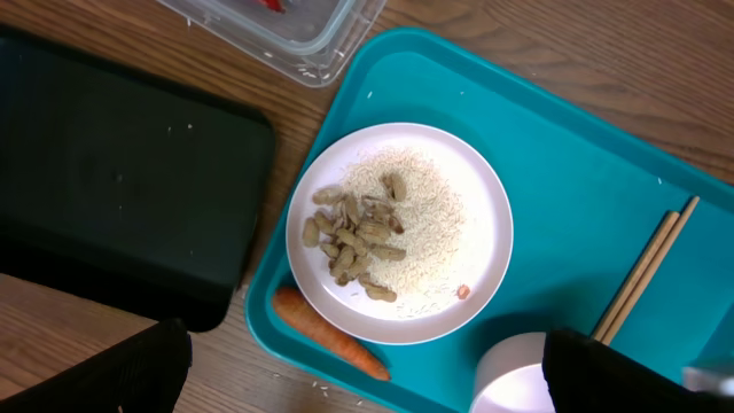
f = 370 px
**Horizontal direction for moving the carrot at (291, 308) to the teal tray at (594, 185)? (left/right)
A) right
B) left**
A)

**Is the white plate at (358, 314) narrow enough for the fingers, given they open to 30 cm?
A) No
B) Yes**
B)

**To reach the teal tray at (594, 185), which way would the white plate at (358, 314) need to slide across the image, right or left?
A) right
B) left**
A)

